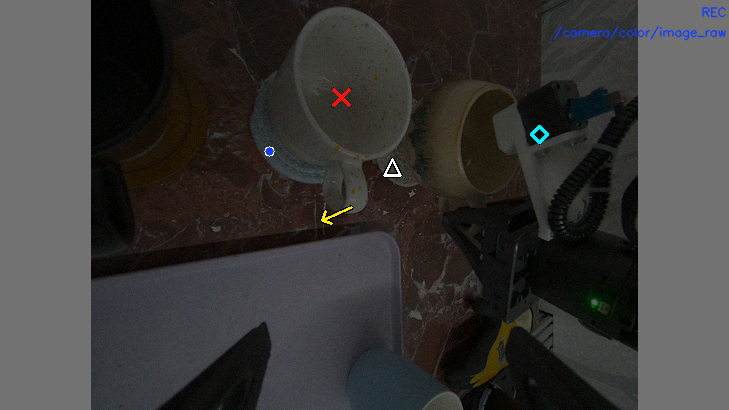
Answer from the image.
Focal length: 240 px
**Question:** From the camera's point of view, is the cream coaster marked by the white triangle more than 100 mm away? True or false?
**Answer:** true

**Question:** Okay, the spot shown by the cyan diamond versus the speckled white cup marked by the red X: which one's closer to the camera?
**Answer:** the spot shown by the cyan diamond

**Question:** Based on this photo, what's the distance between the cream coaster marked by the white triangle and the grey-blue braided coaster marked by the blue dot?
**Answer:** approx. 138 mm

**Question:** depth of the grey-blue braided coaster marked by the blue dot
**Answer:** approx. 226 mm

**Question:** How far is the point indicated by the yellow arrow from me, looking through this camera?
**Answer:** approx. 261 mm

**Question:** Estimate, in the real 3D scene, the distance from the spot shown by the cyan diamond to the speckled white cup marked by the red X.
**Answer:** approx. 178 mm

